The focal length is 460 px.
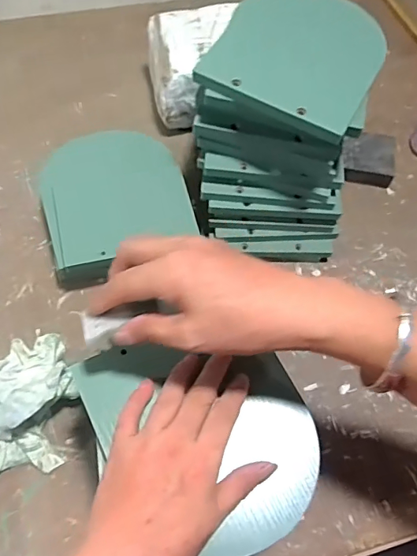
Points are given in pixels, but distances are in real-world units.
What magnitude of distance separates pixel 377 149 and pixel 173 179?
290 mm

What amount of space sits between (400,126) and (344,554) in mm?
592

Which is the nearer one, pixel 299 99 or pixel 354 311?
pixel 354 311

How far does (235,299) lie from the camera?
0.876 feet

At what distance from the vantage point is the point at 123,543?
254 mm

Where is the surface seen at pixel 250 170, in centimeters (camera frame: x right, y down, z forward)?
(4.5, -11.4, 50.4)

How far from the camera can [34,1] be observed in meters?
0.82

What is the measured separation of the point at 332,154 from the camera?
47.5 centimetres

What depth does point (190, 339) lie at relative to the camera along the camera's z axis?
27.3cm

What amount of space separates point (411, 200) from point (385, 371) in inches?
17.17

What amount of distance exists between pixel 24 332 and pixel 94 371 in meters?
0.21

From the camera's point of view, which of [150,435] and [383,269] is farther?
[383,269]

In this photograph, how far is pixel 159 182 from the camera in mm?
550

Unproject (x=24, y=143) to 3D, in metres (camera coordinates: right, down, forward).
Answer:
(-0.247, -0.179, 0.636)

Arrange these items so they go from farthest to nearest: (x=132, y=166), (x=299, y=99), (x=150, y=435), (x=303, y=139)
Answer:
(x=132, y=166)
(x=303, y=139)
(x=299, y=99)
(x=150, y=435)

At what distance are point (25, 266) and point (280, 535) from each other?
411 mm

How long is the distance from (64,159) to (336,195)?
0.31 m

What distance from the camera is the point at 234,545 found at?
29.5 centimetres

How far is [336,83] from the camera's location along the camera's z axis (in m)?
0.43

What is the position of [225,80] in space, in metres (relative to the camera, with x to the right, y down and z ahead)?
(0.015, -0.177, 0.432)

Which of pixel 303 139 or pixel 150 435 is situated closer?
pixel 150 435

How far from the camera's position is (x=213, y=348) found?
0.27m

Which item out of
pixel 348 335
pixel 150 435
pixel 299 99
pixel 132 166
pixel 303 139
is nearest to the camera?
pixel 348 335
